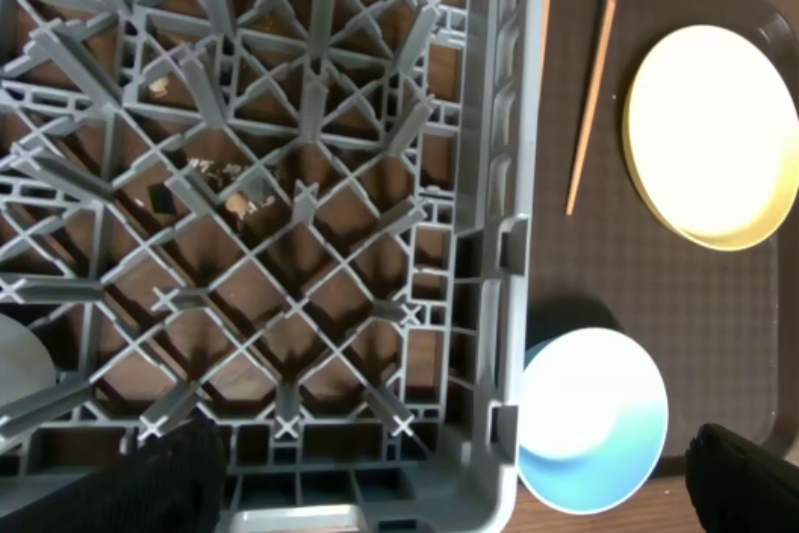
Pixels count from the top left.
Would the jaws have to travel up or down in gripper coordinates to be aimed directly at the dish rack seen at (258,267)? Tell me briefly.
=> You'd move down.
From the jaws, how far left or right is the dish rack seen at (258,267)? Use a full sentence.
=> The side-to-side move that centers the gripper on the dish rack is 12.0 cm to the left.
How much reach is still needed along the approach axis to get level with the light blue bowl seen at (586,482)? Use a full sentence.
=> The gripper's remaining advance to be level with the light blue bowl is 16.8 cm.
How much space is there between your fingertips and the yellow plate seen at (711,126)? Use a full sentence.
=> Measured from the fingertips, the yellow plate is 42.0 cm away.
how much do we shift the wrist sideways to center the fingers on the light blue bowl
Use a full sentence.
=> Centering the tool tip on the light blue bowl calls for a sideways translation of 8.9 cm to the right.
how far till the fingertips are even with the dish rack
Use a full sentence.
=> In the gripper's forward direction, the gap from the tips to the dish rack measures 19.5 cm.
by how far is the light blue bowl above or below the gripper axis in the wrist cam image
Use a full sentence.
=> The gripper-frame vertical offset from the gripper line to the light blue bowl comes out to 20.5 cm down.
